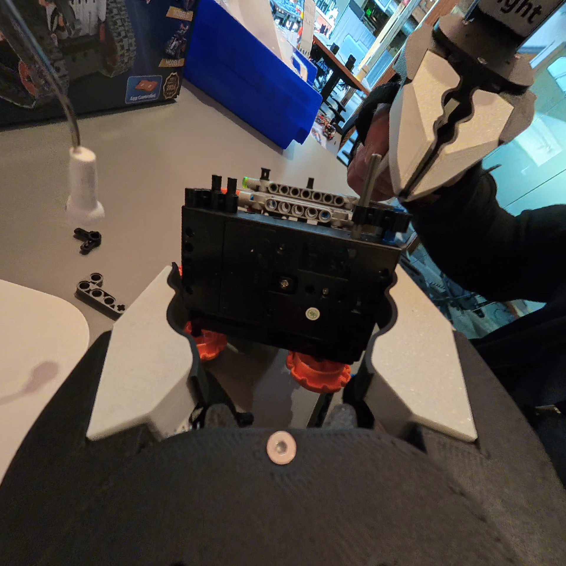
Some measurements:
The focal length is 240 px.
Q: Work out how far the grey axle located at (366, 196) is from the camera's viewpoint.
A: 110 mm.
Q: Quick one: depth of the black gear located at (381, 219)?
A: 113 mm.
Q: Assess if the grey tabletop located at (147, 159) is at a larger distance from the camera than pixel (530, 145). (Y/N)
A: N.
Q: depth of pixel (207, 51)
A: 338 mm.
